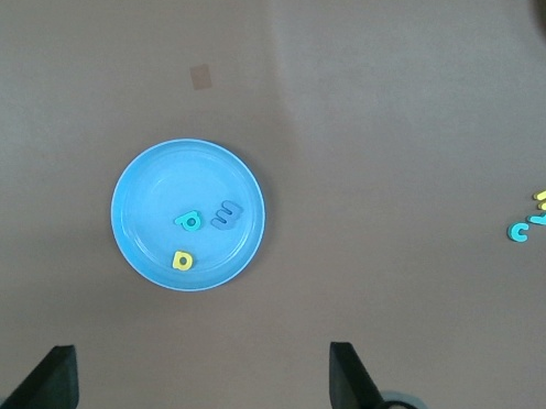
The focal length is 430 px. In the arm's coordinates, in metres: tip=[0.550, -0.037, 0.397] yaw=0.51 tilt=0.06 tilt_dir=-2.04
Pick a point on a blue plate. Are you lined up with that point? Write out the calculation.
Blue plate: at (188, 208)
Going straight down, the gripper lands at: (240, 201)
Gap right in the picture: about -0.068 m
Gap up in the picture: about -0.009 m
Picture right, in the arm's axes = (cos(yaw), sin(yaw)) = (cos(0.51), sin(0.51)) = (0.873, 0.488)
Picture up, in the arm's axes = (-sin(yaw), cos(yaw)) = (-0.488, 0.873)
Move = gap right * picture right + gap up * picture up = -0.068 * (0.873, 0.488) + (-0.009) * (-0.488, 0.873) = (-0.055, -0.041) m
Goal = tip + move = (0.550, -0.037) + (-0.055, -0.041) = (0.495, -0.078) m
Distance to move = sqrt((-0.055)^2 + (-0.041)^2) = 0.069 m
Lined up (within 0.02 m)? 0.069 >= 0.02, so no
